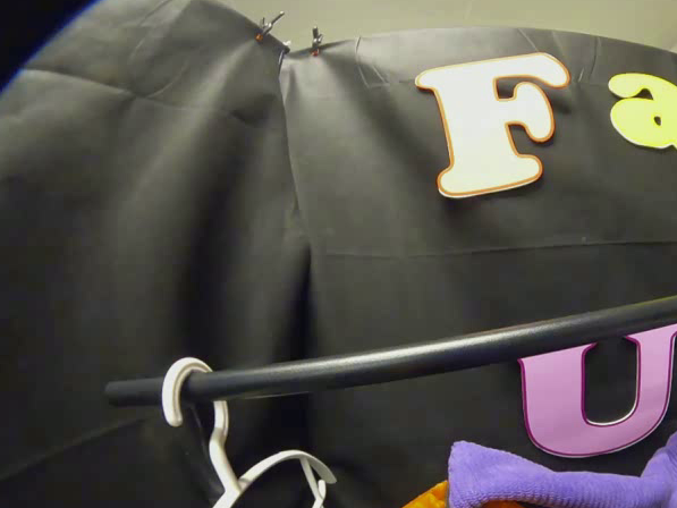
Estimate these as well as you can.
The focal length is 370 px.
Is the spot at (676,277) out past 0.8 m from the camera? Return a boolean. false
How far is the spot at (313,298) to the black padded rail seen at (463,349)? 0.388 m
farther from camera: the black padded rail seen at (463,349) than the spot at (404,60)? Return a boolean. false
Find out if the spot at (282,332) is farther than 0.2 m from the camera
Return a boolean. true
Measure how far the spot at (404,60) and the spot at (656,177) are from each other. 0.531 m
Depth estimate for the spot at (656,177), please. 0.420 m
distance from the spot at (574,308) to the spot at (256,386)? 0.470 m
